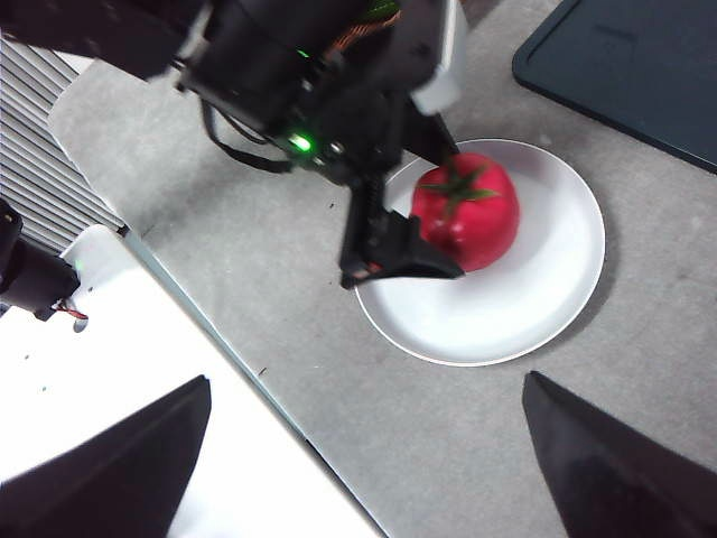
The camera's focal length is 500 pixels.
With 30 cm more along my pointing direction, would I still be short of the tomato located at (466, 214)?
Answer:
no
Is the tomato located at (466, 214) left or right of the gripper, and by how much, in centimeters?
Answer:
7 cm right or so.
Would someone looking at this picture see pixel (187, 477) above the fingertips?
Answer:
No.
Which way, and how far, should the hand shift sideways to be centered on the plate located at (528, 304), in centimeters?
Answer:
Best guess: 11 cm right.
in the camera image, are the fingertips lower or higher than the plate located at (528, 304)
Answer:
The fingertips are lower in the camera image.
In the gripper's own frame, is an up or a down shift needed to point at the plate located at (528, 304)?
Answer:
Shift down.
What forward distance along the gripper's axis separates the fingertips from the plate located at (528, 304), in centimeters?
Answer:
It's 22 cm.
